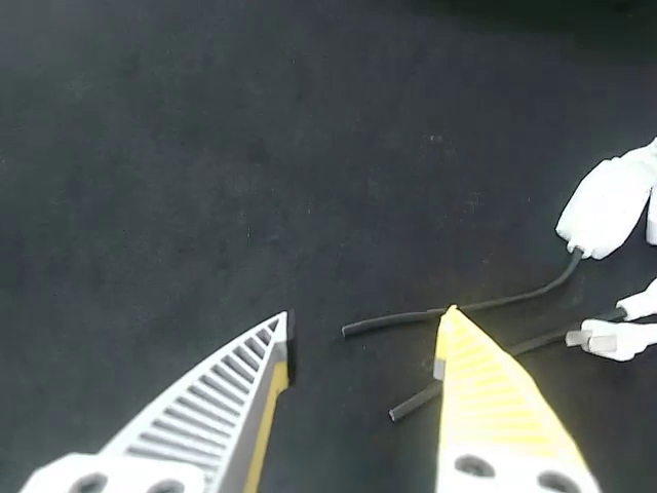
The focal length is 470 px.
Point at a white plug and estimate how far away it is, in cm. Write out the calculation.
Location: (601, 215)
Edge pixels: (580, 249), (641, 147)
Span in the image = sqrt((641 - 580)**2 + (249 - 147)**2) = 119 px
True span ~ 5.9 cm
Depth = focal length * true span / span in the image = 470 * 5.9 / 119 = 23.3 cm
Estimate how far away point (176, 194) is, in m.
0.225
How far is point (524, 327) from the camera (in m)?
0.216
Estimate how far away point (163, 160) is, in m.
0.233
